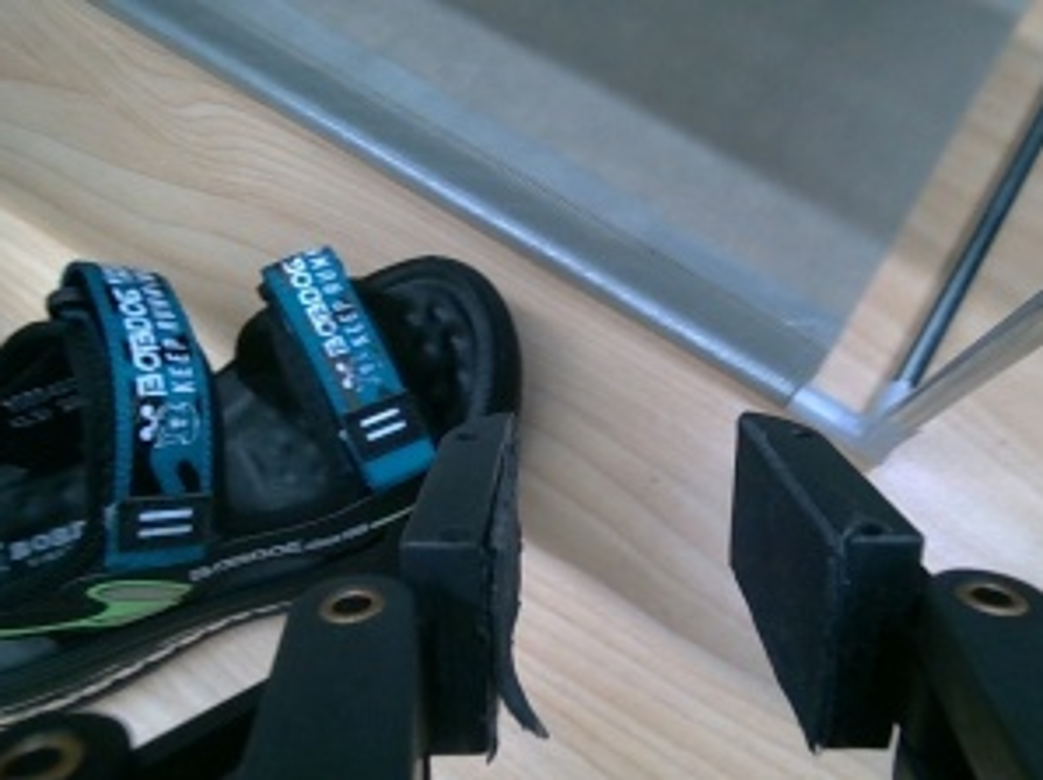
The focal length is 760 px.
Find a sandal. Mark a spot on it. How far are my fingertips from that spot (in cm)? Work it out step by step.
Where the fingertips would meet: at (626, 463), depth ≈ 11.2 cm
Sandal: at (183, 487), depth ≈ 16.2 cm
Ahead = object depth − fingertip depth = 16.2 − 11.2 = 5.0 cm
Right of the fingertips ≈ -9.1 cm
Down from the fingertips ≈ 0.8 cm
Distance = √(ahead² + right² + down²) = √(5.0² + (-9.1)² + 0.8²) = 10.4 cm
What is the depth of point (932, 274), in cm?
27.8
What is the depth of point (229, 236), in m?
0.270
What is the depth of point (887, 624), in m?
0.073
